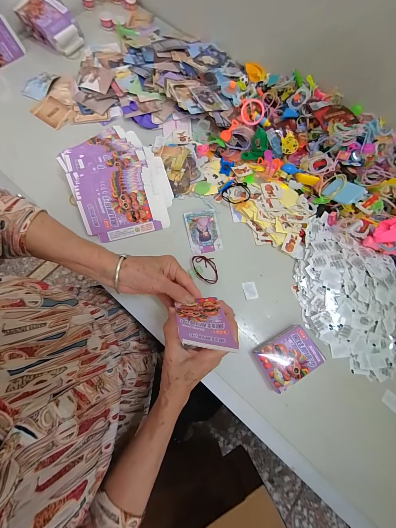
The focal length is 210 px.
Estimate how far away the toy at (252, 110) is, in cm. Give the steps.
Edges: (252, 98), (252, 126)
True size ≈ 6.3 cm
Size in the image = 126 − 98 = 28 px
Depth = focal length × true size / size in the image = 210 × 6.3 / 28 = 47.2 cm
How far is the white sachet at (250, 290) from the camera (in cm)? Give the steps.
Edges: (247, 282), (252, 299)
True size ≈ 3.3 cm
Size in the image = √((252 − 247)² + (299 − 282)²) = 18 px
Depth = focal length × true size / size in the image = 210 × 3.3 / 18 = 38.5 cm
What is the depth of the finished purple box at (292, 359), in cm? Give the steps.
Edges: (261, 374), (312, 340)
True size ≈ 10.0 cm
Size in the image = √((312 − 261)² + (374 − 340)²) = 61 px
Depth = focal length × true size / size in the image = 210 × 10.0 / 61 = 34.4 cm
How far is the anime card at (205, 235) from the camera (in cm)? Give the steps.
Edges: (198, 212), (208, 253)
True size ≈ 8.1 cm
Size in the image = √((208 − 198)² + (253 − 212)²) = 42 px
Depth = focal length × true size / size in the image = 210 × 8.1 / 42 = 40.5 cm
